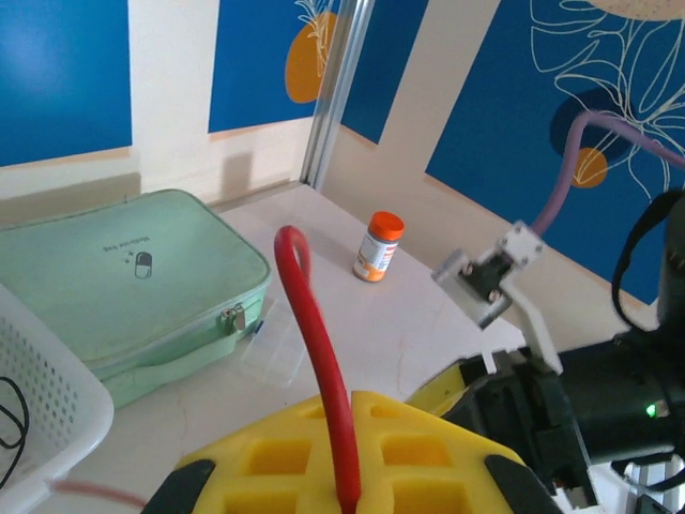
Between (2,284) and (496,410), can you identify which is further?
(2,284)

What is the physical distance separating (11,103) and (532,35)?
666 mm

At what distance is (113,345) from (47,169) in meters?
0.270

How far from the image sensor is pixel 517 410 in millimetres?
188

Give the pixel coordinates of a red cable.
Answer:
(311, 321)

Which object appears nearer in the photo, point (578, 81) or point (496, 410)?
point (496, 410)

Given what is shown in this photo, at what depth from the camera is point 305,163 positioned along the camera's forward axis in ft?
2.988

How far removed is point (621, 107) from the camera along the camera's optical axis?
1.874 feet

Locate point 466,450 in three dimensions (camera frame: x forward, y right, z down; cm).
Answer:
(6.6, 1.9, 3.0)

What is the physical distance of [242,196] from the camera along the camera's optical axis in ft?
2.675

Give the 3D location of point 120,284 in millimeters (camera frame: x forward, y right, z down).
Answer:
(435, -232, 29)

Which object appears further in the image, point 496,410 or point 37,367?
point 37,367

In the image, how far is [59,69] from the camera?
454 mm

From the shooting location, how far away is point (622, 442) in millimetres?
198

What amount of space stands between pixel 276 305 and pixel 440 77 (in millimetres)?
466

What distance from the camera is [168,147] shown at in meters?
0.622

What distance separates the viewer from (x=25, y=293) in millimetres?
390

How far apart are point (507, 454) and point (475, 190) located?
0.716 meters
